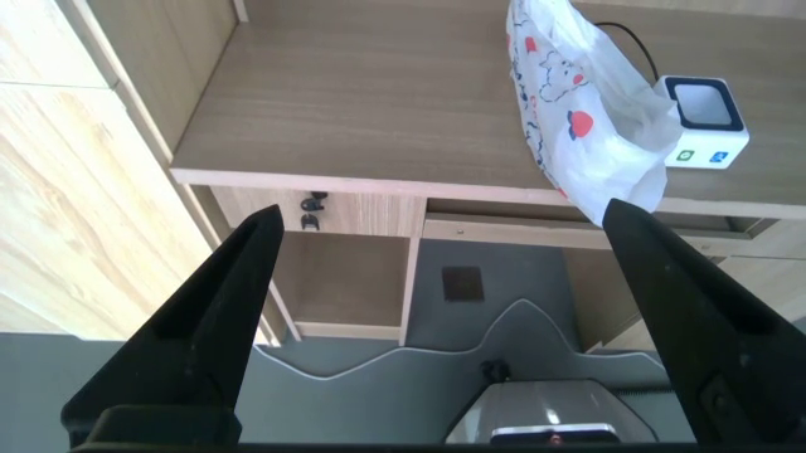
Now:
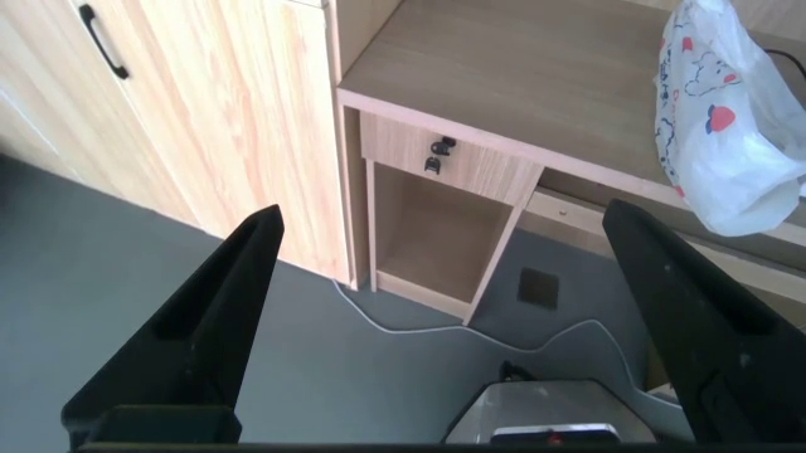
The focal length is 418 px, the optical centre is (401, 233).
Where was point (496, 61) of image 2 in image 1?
[348, 90]
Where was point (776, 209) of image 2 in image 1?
[649, 190]
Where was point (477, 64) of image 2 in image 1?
[328, 99]
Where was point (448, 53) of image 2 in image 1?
[293, 93]
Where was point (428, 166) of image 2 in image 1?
[305, 224]
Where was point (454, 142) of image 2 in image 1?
[325, 194]
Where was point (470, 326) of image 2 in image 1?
[407, 345]
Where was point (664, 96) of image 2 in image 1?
[523, 97]
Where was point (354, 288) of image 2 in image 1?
[276, 345]
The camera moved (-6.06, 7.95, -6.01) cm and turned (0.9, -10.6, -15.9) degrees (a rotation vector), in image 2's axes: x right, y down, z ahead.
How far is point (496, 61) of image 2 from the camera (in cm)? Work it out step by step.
Same point in image 1: (348, 90)
Lens distortion: small
Without the rotation = (348, 90) rotated by (-0.9, 10.6, 15.9) degrees = (465, 99)
Parallax in y = 99 - 61 = 38 px
Pixels from centre = 99 - 233 = -134 px
Depth = (focal length * move down - pixels from centre * move ahead) / parallax = (418 * 7.95 - (-134) * (-6.01)) / 38 = (3323.1 - 805.34) / 38 = 2517.76 / 38 = 66.3 cm
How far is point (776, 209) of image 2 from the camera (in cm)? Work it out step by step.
Same point in image 1: (649, 190)
Lens distortion: small
Without the rotation = (649, 190) rotated by (-0.9, 10.6, 15.9) degrees = (769, 282)
Parallax in y = 282 - 209 = 73 px
Pixels from centre = 282 - 233 = 49 px
Depth = (focal length * move down - pixels from centre * move ahead) / parallax = (418 * 7.95 - 49 * (-6.01)) / 73 = (3323.1 - (-294.49)) / 73 = 3617.59 / 73 = 49.6 cm
